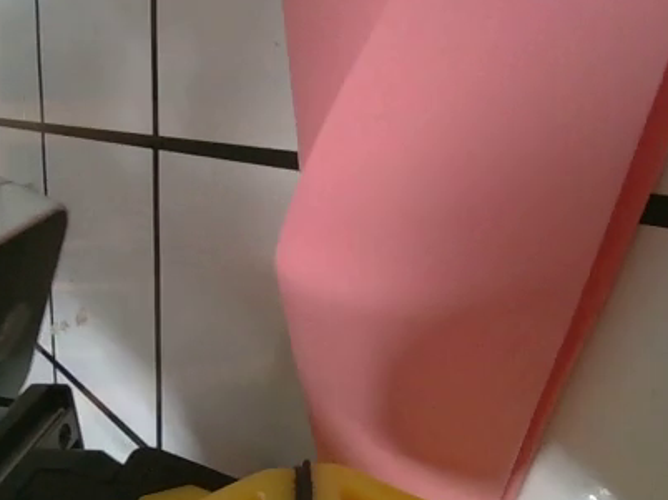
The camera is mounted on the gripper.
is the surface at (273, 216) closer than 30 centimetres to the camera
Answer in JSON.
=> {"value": true}
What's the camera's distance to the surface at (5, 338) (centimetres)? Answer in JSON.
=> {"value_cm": 10.7}
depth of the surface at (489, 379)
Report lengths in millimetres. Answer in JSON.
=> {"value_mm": 97}
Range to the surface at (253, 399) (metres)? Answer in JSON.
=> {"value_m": 0.160}
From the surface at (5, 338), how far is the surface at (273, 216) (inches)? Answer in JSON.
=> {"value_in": 2.4}
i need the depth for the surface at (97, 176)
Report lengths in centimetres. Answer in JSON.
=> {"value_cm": 21.8}
